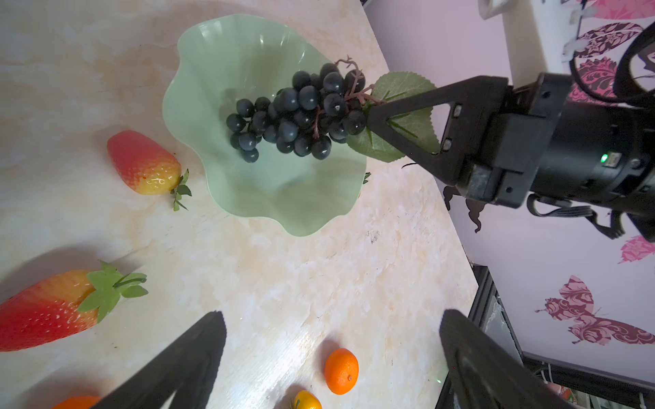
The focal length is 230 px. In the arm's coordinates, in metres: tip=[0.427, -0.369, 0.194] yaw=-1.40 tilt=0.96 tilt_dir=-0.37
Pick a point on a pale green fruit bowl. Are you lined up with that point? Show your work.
Pale green fruit bowl: at (241, 53)
Spot straight below the gripper: (223, 295)
Error right in the image ~ -0.024 m (measured parallel to the ground, though from here the point appears right of the landing spot)
Error up in the image ~ 0.231 m
Image right, in the arm's axes = (cos(yaw), sin(yaw)) = (cos(-1.40), sin(-1.40)) = (0.170, -0.985)
Image up, in the arm's axes = (-sin(yaw), cos(yaw)) = (0.985, 0.170)
Move = error right * image right + error up * image up = -0.024 * (0.170, -0.985) + 0.231 * (0.985, 0.170) = (0.223, 0.063) m
Goal = tip + move = (0.427, -0.369) + (0.223, 0.063) = (0.650, -0.306) m
Length of the move = sqrt(0.223**2 + 0.063**2) = 0.232 m
Lined up (within 0.02 m)? 0.232 >= 0.02, so no
